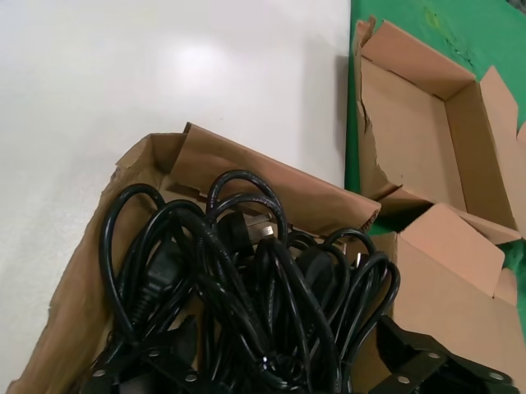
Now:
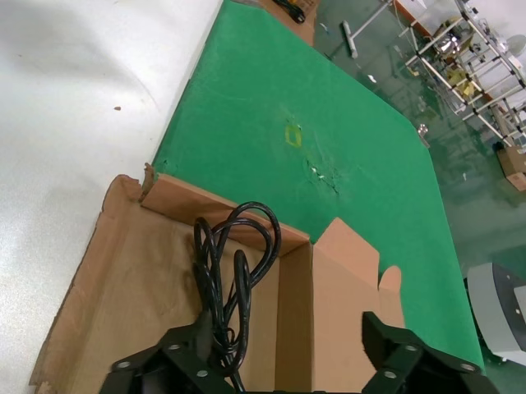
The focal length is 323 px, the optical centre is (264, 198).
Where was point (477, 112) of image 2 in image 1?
out of view
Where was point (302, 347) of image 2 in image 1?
[484, 145]
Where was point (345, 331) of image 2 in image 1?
[506, 147]
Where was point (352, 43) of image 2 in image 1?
out of view
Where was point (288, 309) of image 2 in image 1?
[463, 129]
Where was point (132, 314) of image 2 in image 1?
[372, 116]
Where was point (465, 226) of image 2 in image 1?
out of view
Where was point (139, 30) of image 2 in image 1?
out of view
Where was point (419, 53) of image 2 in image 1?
out of view
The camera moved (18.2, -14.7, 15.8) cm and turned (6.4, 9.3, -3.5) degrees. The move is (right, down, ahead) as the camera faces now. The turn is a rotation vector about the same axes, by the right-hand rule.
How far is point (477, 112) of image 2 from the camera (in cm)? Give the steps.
Match in image 1: out of view, so can't triangulate
Depth ≈ 415.3 cm
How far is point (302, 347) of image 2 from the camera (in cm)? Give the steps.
Match in image 1: (484, 145)
Lens distortion: small
Corrected for the turn = (484, 145) rotated by (-6.4, -9.3, 3.5) degrees = (414, 195)
Shift in y = 195 − 347 = -152 px
Pixels from centre = 195 − 198 = -3 px
Depth = (focal length × move down − pixels from centre × move ahead) ÷ shift = (323 × (-14.7) − (-3) × 15.8) ÷ (-152) = (-4748.1 − (-47.4)) ÷ (-152) = -4700.7 ÷ (-152) = 30.9 cm
